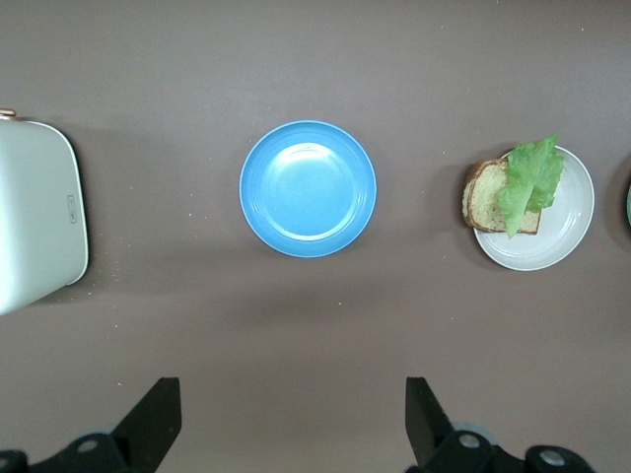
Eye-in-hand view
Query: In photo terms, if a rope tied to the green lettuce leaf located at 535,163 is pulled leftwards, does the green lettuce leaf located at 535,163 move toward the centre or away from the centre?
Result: toward the centre
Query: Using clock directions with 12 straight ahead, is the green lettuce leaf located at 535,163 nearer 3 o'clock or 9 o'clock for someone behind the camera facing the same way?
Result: 3 o'clock
